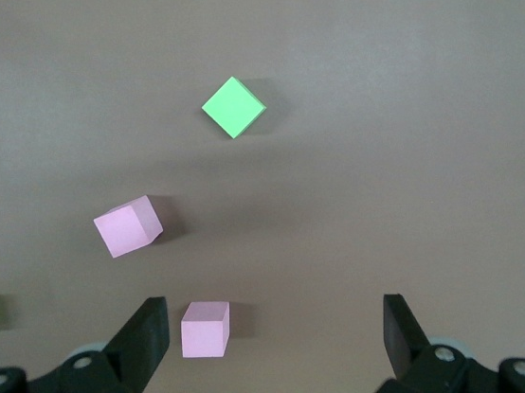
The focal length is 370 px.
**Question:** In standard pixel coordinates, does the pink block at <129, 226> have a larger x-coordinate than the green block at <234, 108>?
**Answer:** No

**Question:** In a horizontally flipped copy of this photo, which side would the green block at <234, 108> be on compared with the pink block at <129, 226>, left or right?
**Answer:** Left

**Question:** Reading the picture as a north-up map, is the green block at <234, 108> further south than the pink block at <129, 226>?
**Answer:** No

